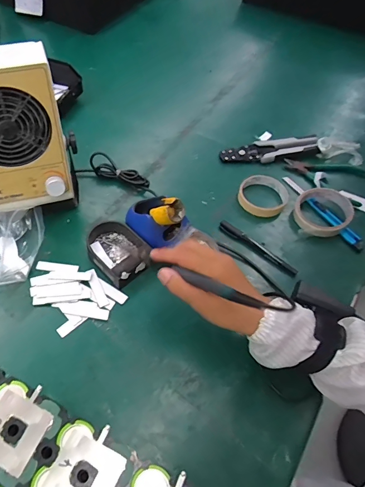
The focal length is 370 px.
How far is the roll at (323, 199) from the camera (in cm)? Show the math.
Edge pixels: (292, 212), (354, 212)
Actual size parallel to the image plane ≈ 10.4 cm
Size in pixels = 354 - 292 = 62 px
Depth = focal length * actual size / size in pixels = 370 * 10.4 / 62 = 62.1 cm
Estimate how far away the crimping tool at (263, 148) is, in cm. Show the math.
Edge pixels: (218, 157), (318, 147)
Actual size parallel to the image plane ≈ 19.7 cm
Size in pixels = sqrt((318 - 218)^2 + (157 - 147)^2) = 100 px
Depth = focal length * actual size / size in pixels = 370 * 19.7 / 100 = 72.9 cm
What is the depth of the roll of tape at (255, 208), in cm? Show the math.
Edge pixels: (237, 196), (289, 196)
Actual size parallel to the image plane ≈ 9.2 cm
Size in pixels = 289 - 237 = 52 px
Depth = focal length * actual size / size in pixels = 370 * 9.2 / 52 = 65.5 cm
